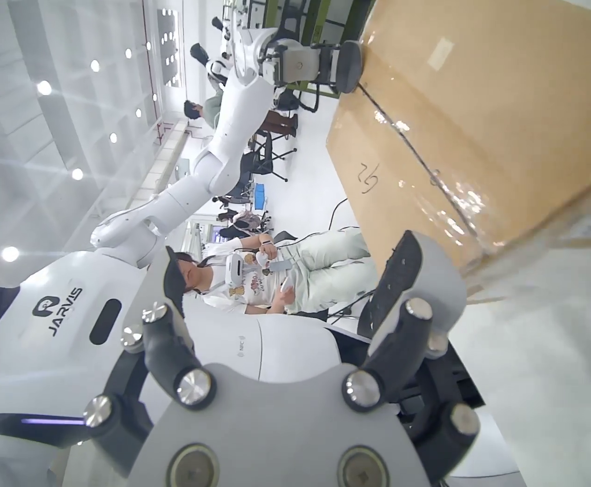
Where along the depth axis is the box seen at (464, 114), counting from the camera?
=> 147 mm
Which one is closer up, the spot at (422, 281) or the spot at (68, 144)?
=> the spot at (422, 281)
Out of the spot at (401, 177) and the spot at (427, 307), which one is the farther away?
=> the spot at (401, 177)
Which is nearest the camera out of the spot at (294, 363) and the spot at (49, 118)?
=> the spot at (294, 363)
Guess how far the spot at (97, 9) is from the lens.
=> 3301 mm
